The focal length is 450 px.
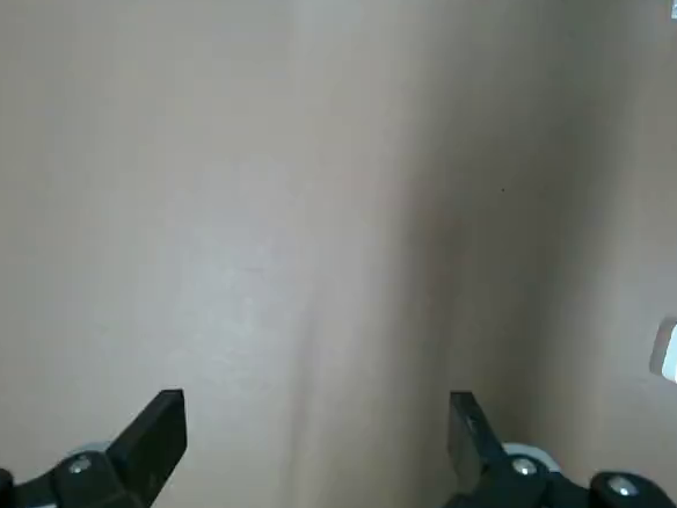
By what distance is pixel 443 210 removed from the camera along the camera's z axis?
63.6 centimetres

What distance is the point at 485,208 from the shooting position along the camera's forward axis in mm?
637

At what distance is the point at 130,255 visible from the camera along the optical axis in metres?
0.638

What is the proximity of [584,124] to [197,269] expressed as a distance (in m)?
0.587

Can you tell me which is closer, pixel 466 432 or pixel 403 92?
pixel 466 432

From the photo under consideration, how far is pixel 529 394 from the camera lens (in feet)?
2.155

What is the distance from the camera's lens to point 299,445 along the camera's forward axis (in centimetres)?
66.1

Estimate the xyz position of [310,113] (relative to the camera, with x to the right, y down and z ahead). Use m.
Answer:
(-0.040, -0.196, 0.626)

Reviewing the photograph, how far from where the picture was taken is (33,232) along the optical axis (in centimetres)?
63.5

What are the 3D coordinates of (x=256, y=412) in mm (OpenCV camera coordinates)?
(-119, 231, 656)

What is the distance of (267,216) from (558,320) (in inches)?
17.58

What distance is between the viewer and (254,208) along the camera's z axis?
634 mm

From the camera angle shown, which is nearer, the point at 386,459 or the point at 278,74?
the point at 278,74

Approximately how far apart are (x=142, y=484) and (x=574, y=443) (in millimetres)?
715

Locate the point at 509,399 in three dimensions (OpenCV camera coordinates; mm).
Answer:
(252, 214, 657)

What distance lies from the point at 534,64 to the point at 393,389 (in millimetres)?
504

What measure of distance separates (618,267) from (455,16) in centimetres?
42.7

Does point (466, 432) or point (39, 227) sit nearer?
point (466, 432)

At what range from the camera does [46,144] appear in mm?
626

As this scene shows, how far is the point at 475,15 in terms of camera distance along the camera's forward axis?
0.618m

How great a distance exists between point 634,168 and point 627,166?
0.035ft
